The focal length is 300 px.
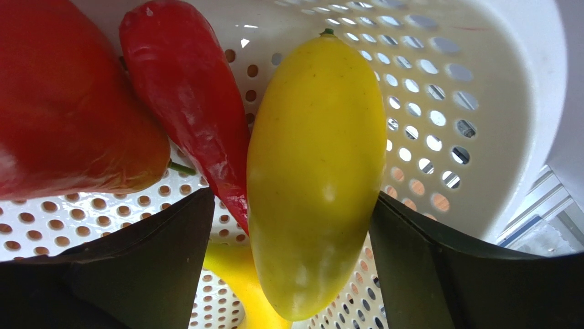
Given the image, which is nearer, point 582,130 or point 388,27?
point 388,27

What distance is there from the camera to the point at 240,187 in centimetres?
12.7

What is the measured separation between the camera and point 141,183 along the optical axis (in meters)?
0.120

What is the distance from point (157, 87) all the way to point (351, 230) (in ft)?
0.278

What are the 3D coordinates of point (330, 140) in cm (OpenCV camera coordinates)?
(1.4, -0.7, 9.8)

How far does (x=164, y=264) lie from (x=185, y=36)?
7.3 centimetres

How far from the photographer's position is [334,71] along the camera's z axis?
102mm

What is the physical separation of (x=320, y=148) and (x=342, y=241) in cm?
3.7

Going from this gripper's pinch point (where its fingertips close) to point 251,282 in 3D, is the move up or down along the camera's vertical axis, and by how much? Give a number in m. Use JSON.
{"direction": "down", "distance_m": 0.054}

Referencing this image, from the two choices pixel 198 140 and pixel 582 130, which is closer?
pixel 198 140

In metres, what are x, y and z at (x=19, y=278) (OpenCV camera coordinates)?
(-0.043, 0.018, 0.046)

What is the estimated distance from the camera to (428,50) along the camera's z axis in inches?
3.71

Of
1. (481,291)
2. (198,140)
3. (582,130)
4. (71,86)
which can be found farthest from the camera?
(582,130)

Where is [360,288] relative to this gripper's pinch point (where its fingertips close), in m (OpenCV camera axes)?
(0.046, 0.062, 0.035)

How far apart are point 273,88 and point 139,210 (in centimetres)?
10.8

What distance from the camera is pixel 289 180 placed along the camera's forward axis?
10.1 cm

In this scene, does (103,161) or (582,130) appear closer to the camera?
(103,161)

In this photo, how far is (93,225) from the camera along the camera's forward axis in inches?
6.27

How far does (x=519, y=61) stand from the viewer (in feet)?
0.229

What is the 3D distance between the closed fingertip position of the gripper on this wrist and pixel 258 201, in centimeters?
3.9

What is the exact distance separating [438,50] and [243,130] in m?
0.074

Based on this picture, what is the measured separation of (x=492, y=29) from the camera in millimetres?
67

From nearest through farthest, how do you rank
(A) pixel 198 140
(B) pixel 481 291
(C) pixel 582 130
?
(B) pixel 481 291, (A) pixel 198 140, (C) pixel 582 130

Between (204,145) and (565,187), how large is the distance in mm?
325

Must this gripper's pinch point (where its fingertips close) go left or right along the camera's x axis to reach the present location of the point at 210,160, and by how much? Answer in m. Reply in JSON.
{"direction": "left", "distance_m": 0.030}

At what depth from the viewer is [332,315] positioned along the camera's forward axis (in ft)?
0.715

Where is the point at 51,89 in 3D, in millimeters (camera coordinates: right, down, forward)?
(-64, -20, 79)
